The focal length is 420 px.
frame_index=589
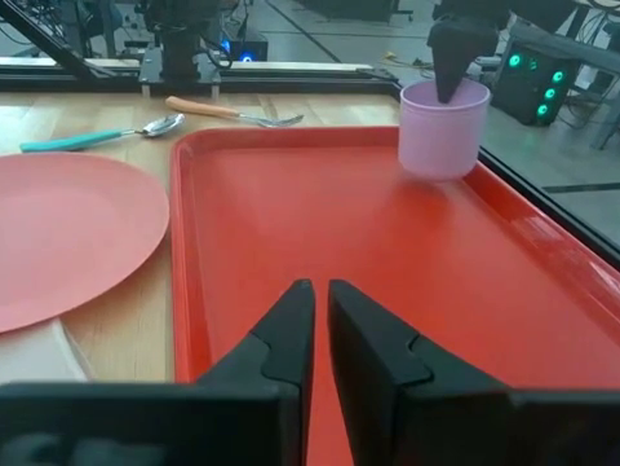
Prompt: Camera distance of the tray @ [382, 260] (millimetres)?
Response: 364

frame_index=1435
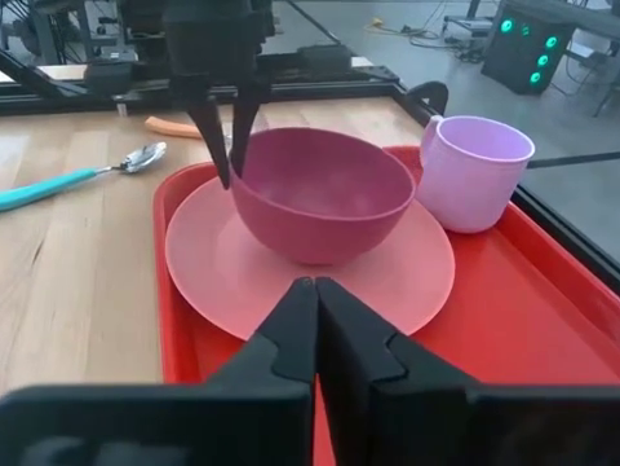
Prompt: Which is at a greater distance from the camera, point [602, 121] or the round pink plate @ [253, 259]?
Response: point [602, 121]

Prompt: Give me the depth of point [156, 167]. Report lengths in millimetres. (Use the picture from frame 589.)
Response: 451

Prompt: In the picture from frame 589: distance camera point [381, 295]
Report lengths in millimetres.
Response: 329

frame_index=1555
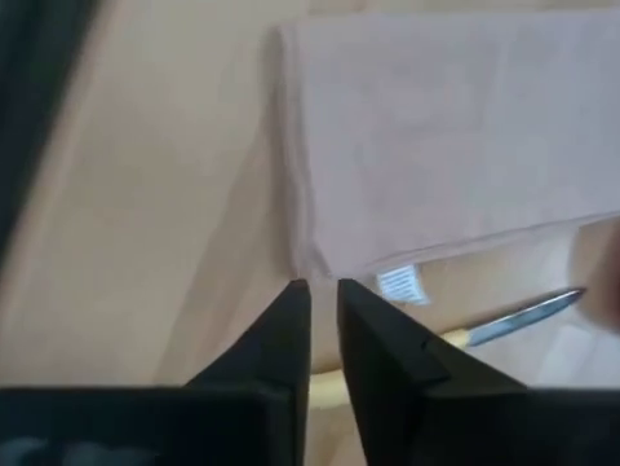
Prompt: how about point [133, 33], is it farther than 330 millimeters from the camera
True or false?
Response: False

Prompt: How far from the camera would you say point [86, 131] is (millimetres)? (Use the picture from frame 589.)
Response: 505

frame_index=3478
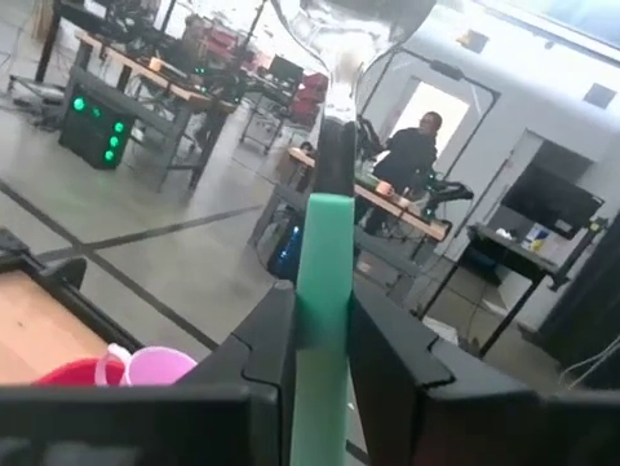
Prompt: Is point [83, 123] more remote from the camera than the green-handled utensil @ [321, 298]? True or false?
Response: True

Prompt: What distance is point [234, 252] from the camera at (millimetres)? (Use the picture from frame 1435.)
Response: 367

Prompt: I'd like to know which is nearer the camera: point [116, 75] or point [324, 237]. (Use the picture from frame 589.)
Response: point [324, 237]

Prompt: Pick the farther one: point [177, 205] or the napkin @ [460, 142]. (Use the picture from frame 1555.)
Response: napkin @ [460, 142]

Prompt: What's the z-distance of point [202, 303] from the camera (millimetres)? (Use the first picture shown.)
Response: 297

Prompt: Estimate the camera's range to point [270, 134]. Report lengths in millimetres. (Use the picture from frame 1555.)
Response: 174

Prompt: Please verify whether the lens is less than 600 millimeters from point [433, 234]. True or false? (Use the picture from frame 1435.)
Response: True

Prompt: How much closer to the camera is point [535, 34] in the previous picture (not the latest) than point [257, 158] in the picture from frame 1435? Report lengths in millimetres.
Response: 144

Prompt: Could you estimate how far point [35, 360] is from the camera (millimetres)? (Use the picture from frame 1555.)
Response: 156

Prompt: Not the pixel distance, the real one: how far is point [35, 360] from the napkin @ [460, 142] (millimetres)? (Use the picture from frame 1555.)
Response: 216

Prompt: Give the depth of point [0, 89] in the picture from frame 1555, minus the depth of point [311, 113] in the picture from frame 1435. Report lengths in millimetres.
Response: -483

